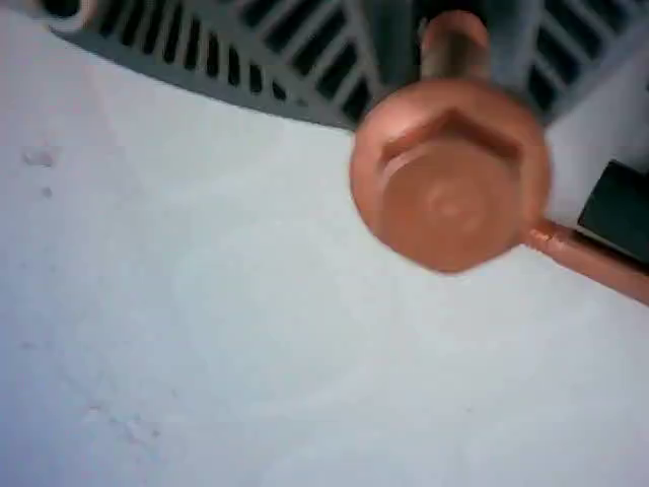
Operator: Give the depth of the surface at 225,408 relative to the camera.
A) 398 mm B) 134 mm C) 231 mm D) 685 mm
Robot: C)
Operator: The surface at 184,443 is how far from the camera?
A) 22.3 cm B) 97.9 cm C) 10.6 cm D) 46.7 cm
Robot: A)
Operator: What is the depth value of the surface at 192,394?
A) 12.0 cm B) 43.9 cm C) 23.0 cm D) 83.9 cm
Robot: C)
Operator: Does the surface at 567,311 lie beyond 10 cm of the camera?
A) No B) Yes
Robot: B)
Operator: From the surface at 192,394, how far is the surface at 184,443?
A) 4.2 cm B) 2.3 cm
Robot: B)
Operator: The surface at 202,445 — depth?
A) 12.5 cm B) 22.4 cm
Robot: B)
